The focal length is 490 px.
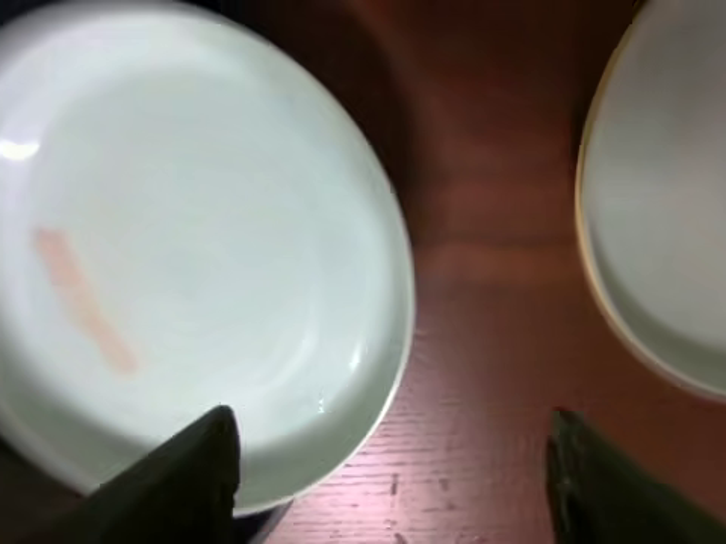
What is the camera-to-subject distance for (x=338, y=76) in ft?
0.645

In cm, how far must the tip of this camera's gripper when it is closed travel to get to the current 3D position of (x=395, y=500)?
16.1

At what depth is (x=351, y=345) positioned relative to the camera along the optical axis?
208 millimetres

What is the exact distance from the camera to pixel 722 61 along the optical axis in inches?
7.20

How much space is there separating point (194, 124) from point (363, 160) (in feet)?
0.231

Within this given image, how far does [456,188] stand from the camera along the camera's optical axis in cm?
20.4

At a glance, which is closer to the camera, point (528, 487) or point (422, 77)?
point (422, 77)

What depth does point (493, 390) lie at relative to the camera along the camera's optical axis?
222 mm

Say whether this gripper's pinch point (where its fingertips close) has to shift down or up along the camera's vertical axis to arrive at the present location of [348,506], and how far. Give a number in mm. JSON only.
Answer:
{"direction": "down", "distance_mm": 79}

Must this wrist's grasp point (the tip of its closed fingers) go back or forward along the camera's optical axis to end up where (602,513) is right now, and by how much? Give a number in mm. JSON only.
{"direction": "back", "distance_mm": 25}

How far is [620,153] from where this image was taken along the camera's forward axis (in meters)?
0.191

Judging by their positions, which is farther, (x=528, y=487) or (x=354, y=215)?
(x=528, y=487)

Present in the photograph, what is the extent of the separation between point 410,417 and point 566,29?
0.178 metres

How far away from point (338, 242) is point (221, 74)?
0.079 meters

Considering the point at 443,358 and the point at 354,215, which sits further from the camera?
the point at 443,358

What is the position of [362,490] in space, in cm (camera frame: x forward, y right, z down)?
(23.6, 0.0, 10.5)

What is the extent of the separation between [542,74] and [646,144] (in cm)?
5.0

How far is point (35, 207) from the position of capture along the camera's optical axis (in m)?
0.209

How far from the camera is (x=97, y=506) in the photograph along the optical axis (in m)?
0.061

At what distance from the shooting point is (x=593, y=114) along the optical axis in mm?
186

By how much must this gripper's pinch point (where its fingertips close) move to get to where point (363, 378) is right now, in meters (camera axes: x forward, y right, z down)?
(0.112, -0.004, 0.010)

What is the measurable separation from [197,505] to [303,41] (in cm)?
17.3

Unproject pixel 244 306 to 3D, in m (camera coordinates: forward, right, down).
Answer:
(0.212, -0.050, 0.014)

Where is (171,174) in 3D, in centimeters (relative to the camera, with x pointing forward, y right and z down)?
(20.3, -7.8, -4.0)

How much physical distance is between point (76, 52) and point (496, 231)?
183 millimetres
